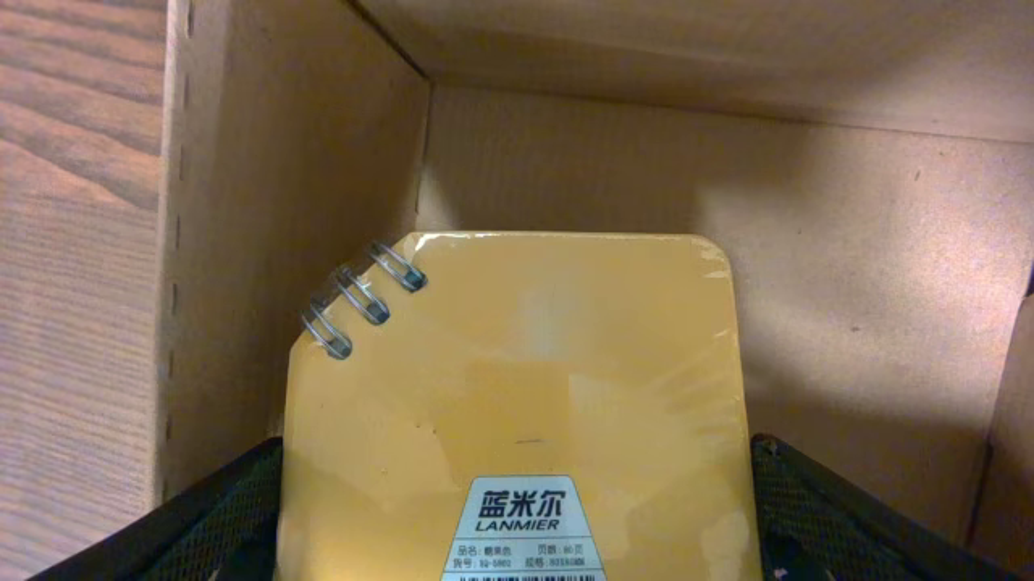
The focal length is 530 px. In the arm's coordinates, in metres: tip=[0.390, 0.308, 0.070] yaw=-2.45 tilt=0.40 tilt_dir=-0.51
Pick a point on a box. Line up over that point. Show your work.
Box: at (802, 129)
Where the gripper would land: (511, 480)
Offset right in the image ≈ 0.074 m
Offset up in the image ≈ 0.079 m
Image right, in the arm's axes = (cos(yaw), sin(yaw)) = (cos(-2.45), sin(-2.45)) = (-0.770, -0.638)
Image up, in the arm's axes = (-sin(yaw), cos(yaw)) = (0.638, -0.770)
Move = offset right × image right + offset up × image up = 0.074 × (-0.770, -0.638) + 0.079 × (0.638, -0.770) = (-0.007, -0.108) m
Target = tip + move = (0.390, 0.308) + (-0.007, -0.108) = (0.383, 0.200) m
Distance to move = √((-0.007)² + (-0.108)²) = 0.108 m
Lined up to begin with (within 0.02 m)? 0.108 ≥ 0.02, so no
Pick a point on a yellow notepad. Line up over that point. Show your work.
Yellow notepad: at (514, 441)
Where the gripper would land: (511, 480)
Offset right in the image ≈ 0.001 m
Offset up in the image ≈ 0.011 m
Image right, in the arm's axes = (cos(yaw), sin(yaw)) = (cos(-2.45), sin(-2.45)) = (-0.770, -0.638)
Image up, in the arm's axes = (-sin(yaw), cos(yaw)) = (0.638, -0.770)
Move = offset right × image right + offset up × image up = 0.001 × (-0.770, -0.638) + 0.011 × (0.638, -0.770) = (0.006, -0.009) m
Target = tip + move = (0.390, 0.308) + (0.006, -0.009) = (0.396, 0.299) m
Distance to move = √(0.006² + (-0.009)²) = 0.011 m
Lined up to begin with (within 0.02 m)? 0.011 < 0.02, so yes
